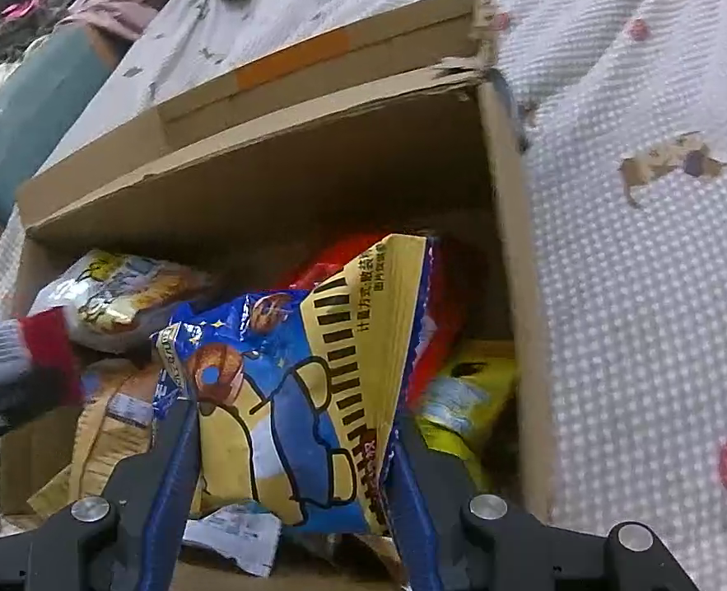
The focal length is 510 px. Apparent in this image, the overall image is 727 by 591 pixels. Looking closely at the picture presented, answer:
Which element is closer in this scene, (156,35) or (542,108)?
(542,108)

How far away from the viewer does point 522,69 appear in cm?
36.4

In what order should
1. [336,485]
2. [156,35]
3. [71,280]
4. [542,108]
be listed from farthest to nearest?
[156,35] → [542,108] → [71,280] → [336,485]

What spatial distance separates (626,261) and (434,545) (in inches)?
8.81

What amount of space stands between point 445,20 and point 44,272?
1.022 ft

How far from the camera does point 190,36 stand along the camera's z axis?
2.405 feet

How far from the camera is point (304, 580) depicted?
18.8cm

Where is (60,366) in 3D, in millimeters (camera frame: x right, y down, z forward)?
(-119, 29, 175)

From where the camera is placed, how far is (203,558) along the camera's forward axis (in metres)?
0.207

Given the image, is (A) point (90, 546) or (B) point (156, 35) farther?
(B) point (156, 35)

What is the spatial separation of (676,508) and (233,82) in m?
0.403

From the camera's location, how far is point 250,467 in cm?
10.5

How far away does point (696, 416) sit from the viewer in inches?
7.55

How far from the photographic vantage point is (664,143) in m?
0.266

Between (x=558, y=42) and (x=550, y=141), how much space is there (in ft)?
0.377

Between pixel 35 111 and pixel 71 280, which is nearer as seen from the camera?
pixel 71 280

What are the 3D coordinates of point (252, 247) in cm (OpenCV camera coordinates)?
(-6.7, -2.9, 30.1)

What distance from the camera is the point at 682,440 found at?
19.1 cm

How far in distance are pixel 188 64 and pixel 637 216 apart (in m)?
0.672

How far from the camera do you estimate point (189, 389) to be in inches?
4.59

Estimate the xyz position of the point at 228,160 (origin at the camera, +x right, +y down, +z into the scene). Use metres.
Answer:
(-0.057, -0.058, 0.205)

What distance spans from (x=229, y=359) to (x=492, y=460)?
0.412 feet

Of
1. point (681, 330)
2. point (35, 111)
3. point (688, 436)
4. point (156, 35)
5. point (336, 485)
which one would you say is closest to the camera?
point (336, 485)
